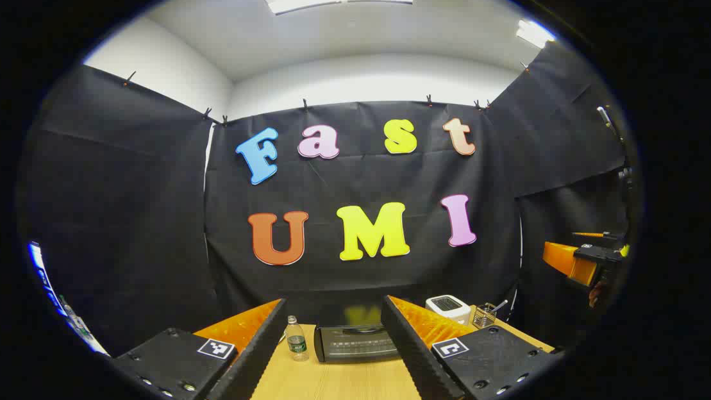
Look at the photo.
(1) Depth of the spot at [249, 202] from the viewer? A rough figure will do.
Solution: Approx. 0.92 metres.
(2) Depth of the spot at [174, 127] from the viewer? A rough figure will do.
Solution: Approx. 0.67 metres.
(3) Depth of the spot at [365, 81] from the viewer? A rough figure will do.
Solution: Approx. 1.34 metres.
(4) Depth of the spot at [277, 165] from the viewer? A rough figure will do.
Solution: Approx. 0.97 metres.
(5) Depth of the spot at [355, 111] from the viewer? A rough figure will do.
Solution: Approx. 1.06 metres.
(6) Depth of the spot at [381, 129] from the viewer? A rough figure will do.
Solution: Approx. 1.04 metres.
